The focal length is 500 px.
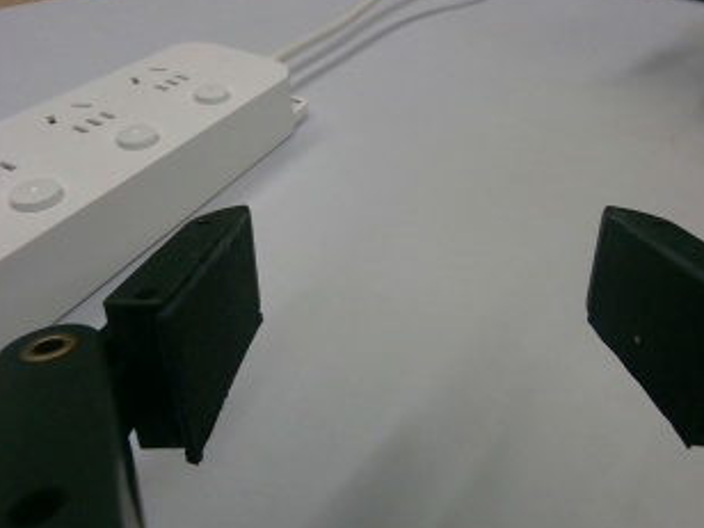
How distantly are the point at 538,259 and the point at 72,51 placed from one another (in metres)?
0.31

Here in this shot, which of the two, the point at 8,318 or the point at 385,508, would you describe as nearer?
the point at 385,508

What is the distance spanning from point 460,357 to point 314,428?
5.2 cm

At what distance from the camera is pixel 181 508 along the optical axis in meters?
0.13

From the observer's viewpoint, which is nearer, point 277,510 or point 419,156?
point 277,510

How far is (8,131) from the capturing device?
19.1 centimetres

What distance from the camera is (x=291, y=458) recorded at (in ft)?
0.44

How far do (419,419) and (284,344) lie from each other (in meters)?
0.05

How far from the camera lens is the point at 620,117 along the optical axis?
28.4 centimetres

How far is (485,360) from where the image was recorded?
0.519ft

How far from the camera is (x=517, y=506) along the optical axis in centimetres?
12.5

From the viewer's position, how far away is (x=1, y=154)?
180 millimetres

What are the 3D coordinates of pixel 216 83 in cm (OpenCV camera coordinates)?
(-6.0, -8.0, 22.4)

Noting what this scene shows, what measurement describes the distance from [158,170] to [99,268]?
40mm

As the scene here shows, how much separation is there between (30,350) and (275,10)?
39.0cm

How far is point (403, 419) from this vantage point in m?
0.14

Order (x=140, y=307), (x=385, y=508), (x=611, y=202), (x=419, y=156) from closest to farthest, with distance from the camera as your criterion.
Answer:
(x=140, y=307) → (x=385, y=508) → (x=611, y=202) → (x=419, y=156)

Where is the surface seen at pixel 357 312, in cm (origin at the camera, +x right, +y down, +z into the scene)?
(0.2, 1.7, 17.3)

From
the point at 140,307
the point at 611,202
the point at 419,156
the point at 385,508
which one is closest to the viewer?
the point at 140,307

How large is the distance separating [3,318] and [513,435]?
5.95 inches

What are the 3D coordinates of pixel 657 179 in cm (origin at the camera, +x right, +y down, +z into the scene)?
(15.4, -4.3, 23.7)

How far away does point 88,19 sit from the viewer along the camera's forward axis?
36.9 centimetres

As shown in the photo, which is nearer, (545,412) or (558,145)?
(545,412)
